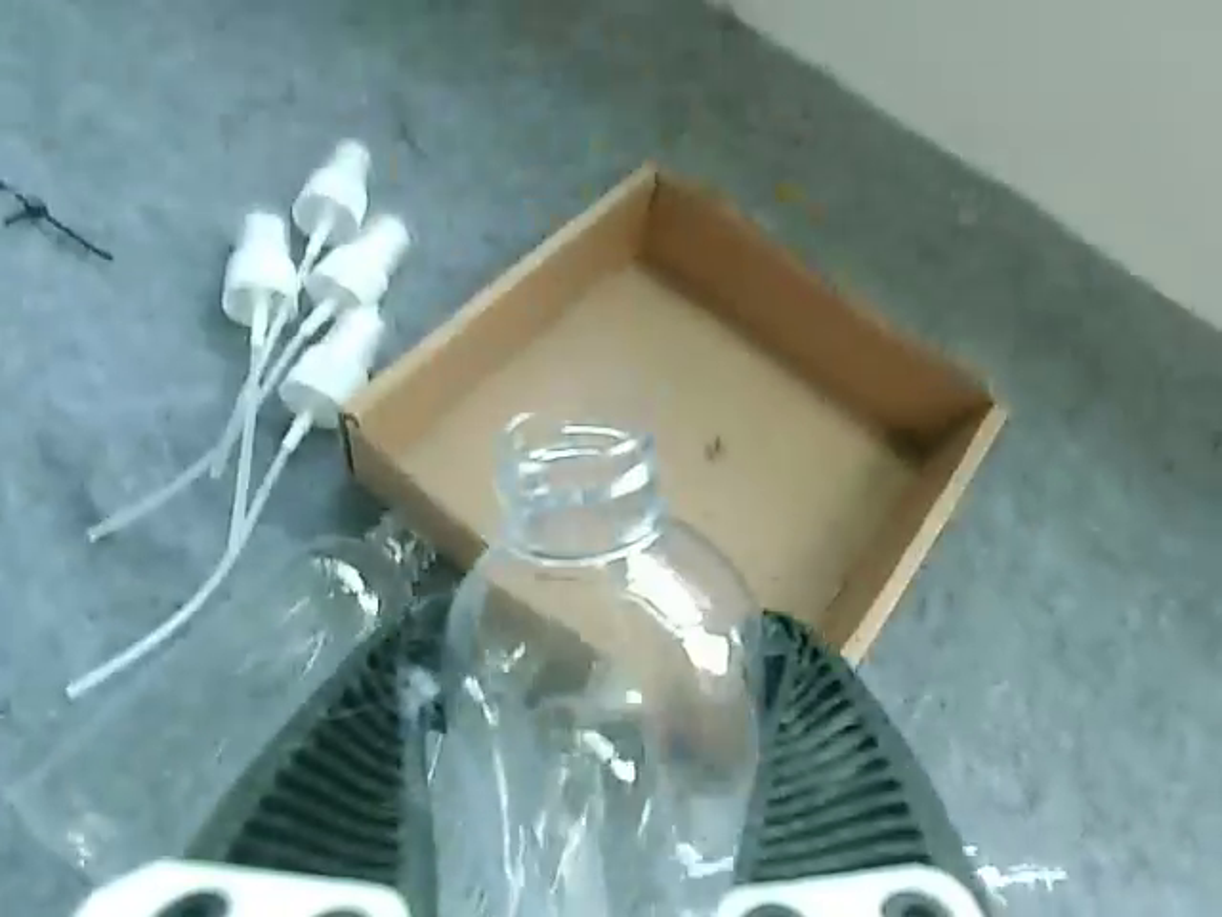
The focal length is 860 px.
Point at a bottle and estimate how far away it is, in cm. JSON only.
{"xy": [596, 768], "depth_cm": 10.5}
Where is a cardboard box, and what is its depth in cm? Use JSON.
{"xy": [821, 444], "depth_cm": 31.0}
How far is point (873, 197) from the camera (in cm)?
38.6
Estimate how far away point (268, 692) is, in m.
0.23
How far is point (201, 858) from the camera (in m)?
0.08
